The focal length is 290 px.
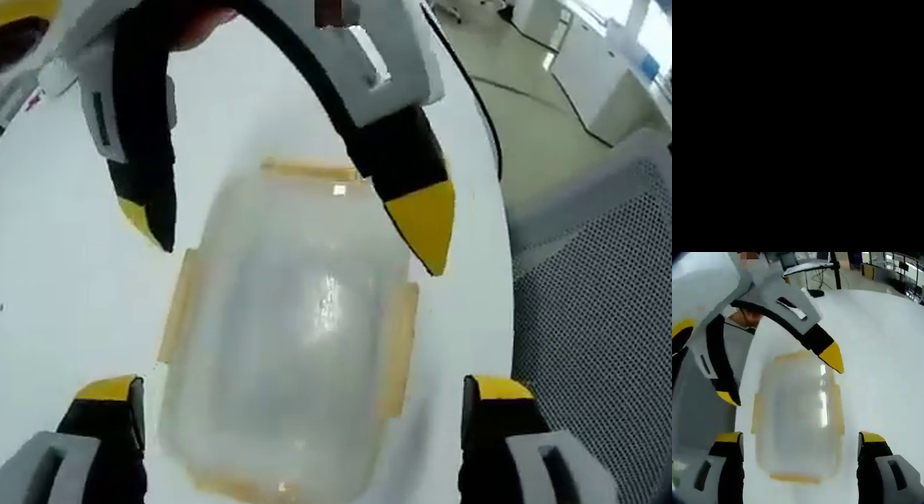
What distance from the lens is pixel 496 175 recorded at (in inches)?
9.80

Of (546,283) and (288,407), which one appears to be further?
(546,283)

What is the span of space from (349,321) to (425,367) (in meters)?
0.066

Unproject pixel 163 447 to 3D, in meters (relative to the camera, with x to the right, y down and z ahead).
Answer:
(-0.132, 0.158, 0.154)

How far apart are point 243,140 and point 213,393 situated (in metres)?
0.227

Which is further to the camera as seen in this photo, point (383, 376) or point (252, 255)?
point (252, 255)

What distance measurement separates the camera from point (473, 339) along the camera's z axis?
0.193 m

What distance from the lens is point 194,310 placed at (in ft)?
0.643

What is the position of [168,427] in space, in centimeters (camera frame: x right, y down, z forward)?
(-12.6, 13.7, 16.1)

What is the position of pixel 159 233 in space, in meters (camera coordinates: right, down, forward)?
(-0.090, -0.009, 0.125)

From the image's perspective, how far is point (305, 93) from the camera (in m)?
0.279

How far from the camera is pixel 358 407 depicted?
6.91 inches

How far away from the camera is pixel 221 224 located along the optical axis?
222 millimetres

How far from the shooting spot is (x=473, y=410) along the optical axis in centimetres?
8.0

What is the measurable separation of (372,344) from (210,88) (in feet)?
1.113

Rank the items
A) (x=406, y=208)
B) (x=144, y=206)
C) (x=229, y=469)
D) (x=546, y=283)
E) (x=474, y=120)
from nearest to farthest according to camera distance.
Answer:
(x=406, y=208) < (x=144, y=206) < (x=229, y=469) < (x=546, y=283) < (x=474, y=120)

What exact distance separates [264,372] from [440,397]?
0.420 feet

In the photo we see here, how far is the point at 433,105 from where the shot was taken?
0.279 m

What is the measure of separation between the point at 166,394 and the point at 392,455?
0.573ft

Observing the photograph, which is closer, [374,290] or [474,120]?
[374,290]

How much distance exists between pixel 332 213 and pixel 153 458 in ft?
0.843

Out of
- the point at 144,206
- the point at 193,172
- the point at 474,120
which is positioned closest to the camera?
the point at 144,206

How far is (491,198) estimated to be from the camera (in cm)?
23.8
